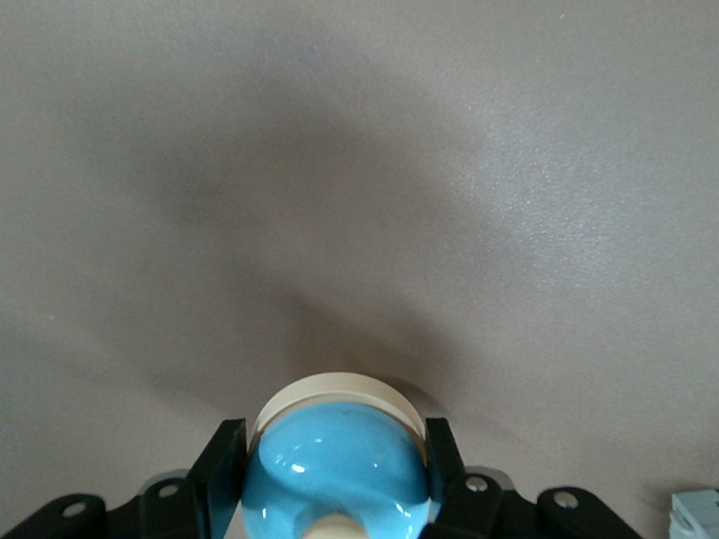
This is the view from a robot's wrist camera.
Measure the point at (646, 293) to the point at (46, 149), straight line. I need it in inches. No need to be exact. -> 8in
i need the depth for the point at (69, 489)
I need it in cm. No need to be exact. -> 20cm
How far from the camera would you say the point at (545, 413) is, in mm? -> 169mm
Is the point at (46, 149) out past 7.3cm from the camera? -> yes
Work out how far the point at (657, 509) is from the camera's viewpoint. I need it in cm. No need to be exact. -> 17cm
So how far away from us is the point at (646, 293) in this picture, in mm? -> 157mm
